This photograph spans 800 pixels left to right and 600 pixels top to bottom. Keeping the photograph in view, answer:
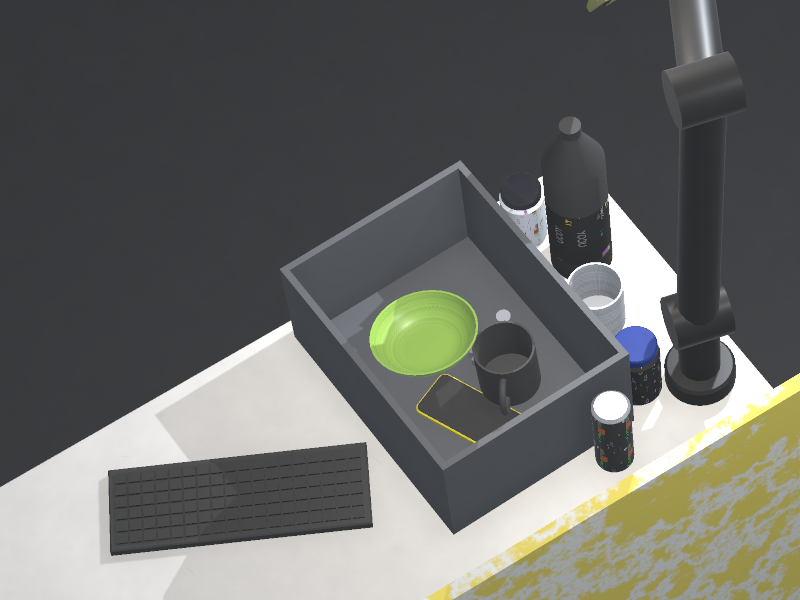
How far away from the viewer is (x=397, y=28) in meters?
6.25

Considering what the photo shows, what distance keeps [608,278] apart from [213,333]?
1.28m

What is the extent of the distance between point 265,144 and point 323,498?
1547mm

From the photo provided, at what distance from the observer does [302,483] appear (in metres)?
4.71

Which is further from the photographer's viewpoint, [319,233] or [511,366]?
[319,233]

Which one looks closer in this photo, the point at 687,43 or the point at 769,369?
the point at 687,43

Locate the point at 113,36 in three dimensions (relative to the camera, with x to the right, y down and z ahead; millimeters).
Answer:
(-523, -481, 6303)

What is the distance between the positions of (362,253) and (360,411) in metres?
0.22

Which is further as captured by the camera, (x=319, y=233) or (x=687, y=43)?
(x=319, y=233)

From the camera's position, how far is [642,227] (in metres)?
5.96

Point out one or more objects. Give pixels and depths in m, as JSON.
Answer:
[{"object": "keyboard", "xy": [239, 499], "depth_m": 4.705}, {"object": "phone", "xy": [462, 409], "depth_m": 4.754}]

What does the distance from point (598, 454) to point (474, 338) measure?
23.1 cm

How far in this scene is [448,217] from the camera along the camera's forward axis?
4.86 m

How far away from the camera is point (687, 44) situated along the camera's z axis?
4.16m

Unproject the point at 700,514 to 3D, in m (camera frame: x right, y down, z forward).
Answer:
(0.368, 0.262, 4.223)

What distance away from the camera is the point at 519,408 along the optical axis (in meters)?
4.76

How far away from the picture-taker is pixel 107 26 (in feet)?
20.73

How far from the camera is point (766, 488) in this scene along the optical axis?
427.3 centimetres
